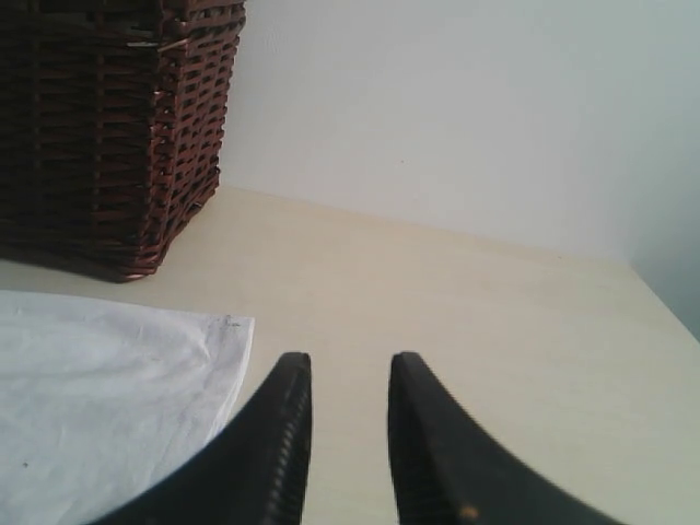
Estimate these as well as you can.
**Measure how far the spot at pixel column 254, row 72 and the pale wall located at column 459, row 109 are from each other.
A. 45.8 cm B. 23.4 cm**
B.

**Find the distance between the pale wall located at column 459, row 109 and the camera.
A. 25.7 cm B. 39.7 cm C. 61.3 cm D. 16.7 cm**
C.

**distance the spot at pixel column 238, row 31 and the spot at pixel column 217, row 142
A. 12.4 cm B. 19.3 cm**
A.

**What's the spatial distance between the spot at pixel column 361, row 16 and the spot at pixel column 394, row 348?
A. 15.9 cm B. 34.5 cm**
B.

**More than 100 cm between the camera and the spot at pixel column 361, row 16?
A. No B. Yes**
A.

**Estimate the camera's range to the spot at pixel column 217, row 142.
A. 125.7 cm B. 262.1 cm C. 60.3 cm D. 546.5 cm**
C.

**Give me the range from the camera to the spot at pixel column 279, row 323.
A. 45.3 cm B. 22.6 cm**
A.

